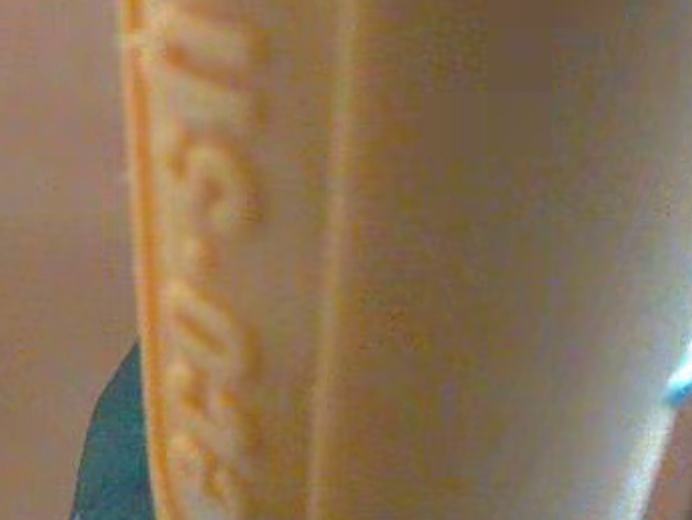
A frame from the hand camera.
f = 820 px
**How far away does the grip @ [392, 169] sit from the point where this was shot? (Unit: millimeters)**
roughly 51 millimeters

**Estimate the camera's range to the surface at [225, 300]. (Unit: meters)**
roughly 0.060 meters

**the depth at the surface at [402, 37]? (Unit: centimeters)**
roughly 4.7 centimeters

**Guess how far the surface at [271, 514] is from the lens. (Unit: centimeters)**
roughly 6.5 centimeters

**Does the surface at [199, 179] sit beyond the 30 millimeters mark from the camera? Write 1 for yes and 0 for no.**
1

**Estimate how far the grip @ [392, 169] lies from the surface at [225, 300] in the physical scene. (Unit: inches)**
roughly 0.7 inches

